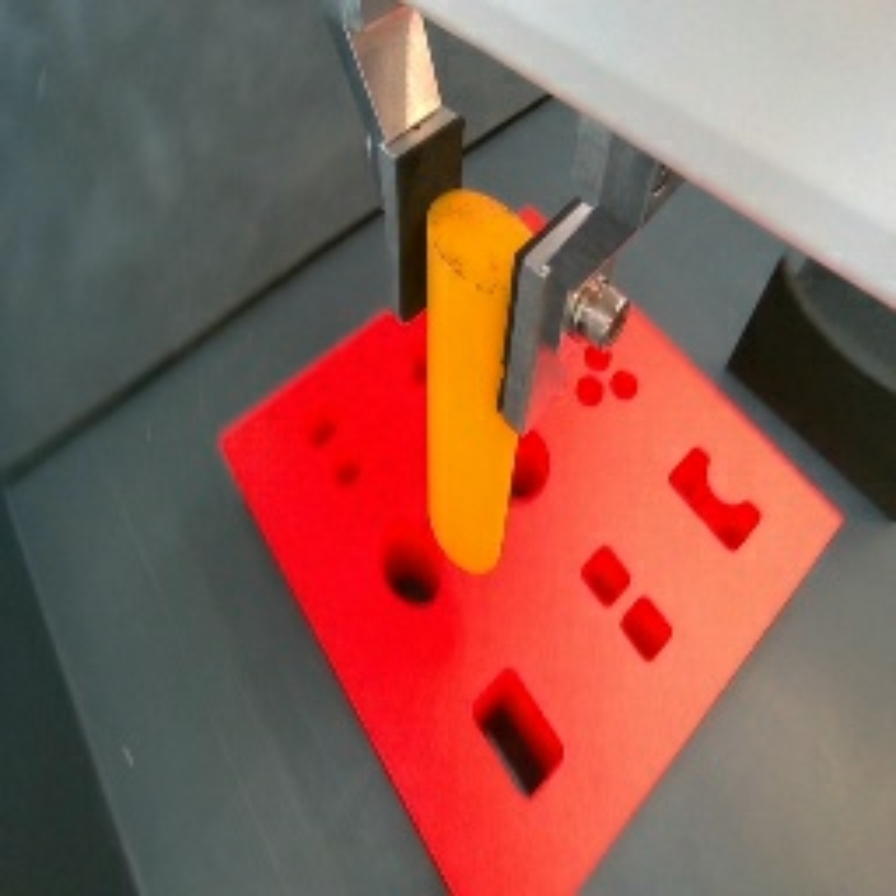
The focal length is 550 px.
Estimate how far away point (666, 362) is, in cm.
31.1
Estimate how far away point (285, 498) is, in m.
0.278
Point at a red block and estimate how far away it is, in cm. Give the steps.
Location: (519, 715)
Endpoints: (354, 707), (693, 368)
Apparent span = sqrt((693 - 354)^2 + (707 - 368)^2) = 479 px
True span: about 22.7 cm
Depth = focal length * true span / apparent span = 550 * 22.7 / 479 = 26.1 cm
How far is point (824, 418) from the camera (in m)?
0.332
